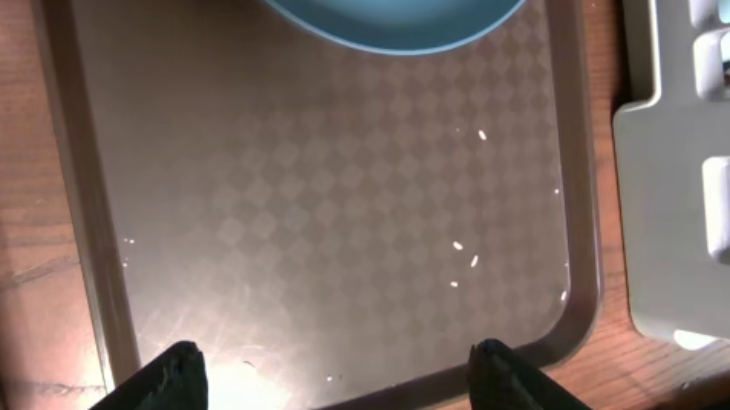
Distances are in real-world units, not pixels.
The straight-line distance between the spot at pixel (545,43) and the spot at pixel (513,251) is 13 cm.
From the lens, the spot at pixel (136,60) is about 23 cm away.
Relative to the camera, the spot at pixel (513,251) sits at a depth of 32 cm.
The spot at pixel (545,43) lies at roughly 32 cm from the camera.
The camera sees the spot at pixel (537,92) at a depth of 32 cm.
